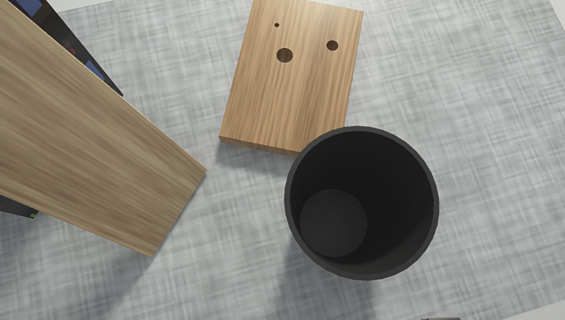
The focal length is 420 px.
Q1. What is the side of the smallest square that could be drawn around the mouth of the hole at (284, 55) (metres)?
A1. 0.014

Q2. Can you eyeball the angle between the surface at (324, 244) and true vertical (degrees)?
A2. 90

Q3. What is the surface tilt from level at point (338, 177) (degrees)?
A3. 83

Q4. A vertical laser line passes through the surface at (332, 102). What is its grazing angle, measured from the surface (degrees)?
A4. 90

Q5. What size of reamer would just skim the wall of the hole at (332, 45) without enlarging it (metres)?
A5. 0.010

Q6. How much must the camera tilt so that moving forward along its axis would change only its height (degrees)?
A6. 15

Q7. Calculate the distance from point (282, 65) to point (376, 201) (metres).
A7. 0.132

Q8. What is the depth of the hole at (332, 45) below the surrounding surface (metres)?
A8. 0.007

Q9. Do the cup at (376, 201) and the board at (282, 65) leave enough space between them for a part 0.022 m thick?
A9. no

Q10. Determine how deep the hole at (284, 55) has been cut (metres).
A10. 0.010

